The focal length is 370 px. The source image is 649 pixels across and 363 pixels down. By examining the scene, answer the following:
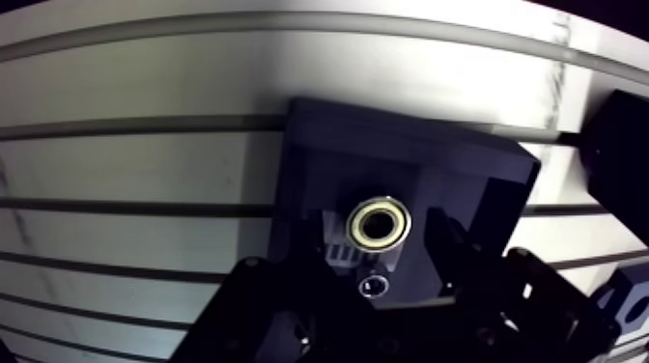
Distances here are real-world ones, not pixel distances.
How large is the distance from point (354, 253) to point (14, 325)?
1.093 ft

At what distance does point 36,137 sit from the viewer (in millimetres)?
178

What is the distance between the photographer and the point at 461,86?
0.17 meters

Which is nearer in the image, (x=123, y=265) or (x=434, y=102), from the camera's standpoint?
(x=434, y=102)

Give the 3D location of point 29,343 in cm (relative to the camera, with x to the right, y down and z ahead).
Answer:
(-28.3, 15.9, 26.8)

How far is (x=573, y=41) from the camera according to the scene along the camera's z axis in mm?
157

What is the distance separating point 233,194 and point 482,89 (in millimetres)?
142

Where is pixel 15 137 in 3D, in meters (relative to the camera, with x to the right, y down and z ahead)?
(-0.186, -0.030, 0.179)

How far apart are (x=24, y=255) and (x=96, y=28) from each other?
7.15 inches

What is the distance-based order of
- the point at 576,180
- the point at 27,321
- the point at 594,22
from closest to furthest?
the point at 594,22
the point at 576,180
the point at 27,321

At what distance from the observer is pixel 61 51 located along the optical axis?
0.15 meters

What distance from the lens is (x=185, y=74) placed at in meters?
0.17

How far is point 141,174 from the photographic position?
0.619 ft

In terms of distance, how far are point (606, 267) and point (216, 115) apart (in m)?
0.32

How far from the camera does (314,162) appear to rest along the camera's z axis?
18.2 centimetres

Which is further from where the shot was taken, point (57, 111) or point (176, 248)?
point (176, 248)

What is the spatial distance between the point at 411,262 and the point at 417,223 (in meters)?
0.03

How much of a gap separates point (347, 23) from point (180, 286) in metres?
0.19

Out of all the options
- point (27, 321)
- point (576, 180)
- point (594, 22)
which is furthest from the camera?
point (27, 321)

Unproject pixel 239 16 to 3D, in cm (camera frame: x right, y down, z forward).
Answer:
(-3.3, -8.0, 16.0)

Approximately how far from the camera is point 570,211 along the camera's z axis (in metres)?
0.21

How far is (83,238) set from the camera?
0.21m

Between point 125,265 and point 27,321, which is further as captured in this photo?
point 27,321
